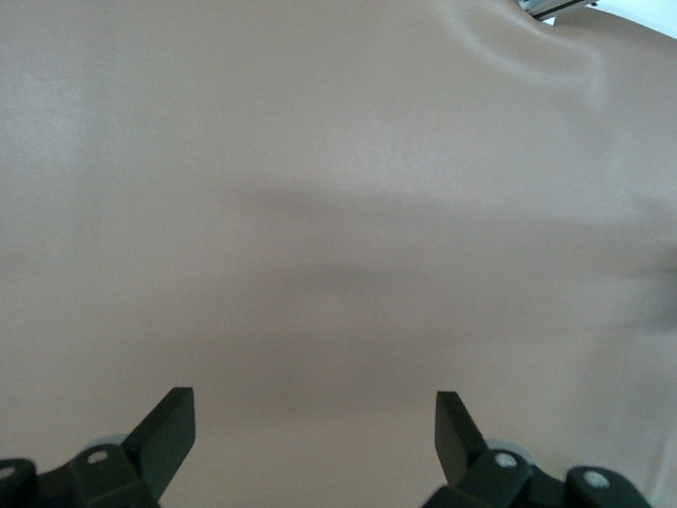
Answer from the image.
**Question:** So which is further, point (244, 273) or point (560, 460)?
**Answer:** point (560, 460)

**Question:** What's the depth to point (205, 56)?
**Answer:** 17.0 inches

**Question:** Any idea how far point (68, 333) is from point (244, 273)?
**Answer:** 7.8 inches

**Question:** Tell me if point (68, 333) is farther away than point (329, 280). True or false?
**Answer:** false

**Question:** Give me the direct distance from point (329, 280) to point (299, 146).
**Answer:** 6.9 inches

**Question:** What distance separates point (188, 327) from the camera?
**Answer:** 19.2 inches

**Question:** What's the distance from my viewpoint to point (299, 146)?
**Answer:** 19.2 inches

